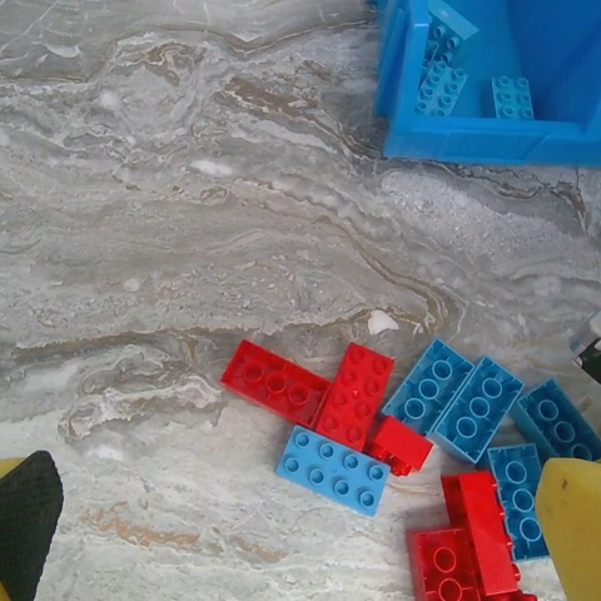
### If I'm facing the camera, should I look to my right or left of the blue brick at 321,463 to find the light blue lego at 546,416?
left

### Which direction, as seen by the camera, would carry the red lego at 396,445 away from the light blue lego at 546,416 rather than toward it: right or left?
left

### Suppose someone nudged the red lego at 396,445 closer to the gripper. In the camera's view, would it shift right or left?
left

